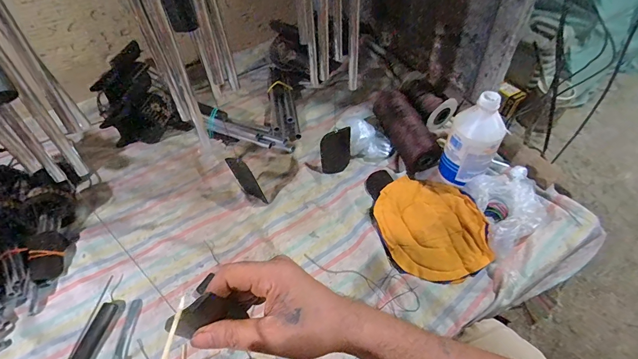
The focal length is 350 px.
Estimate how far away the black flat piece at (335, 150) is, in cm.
58.3
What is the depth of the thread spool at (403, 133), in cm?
62.2
